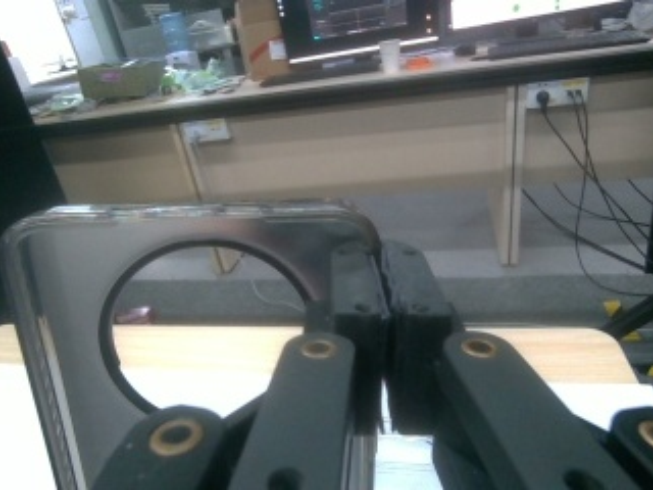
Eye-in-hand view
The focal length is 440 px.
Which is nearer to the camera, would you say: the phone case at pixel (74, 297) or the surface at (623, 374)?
The phone case at pixel (74, 297)
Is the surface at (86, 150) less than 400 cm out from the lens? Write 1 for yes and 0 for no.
1
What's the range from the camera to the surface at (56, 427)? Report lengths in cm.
15.1 cm
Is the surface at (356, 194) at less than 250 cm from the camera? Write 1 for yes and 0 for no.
1
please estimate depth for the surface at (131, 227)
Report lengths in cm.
12.8 cm
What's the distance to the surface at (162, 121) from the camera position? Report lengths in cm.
155.8 cm
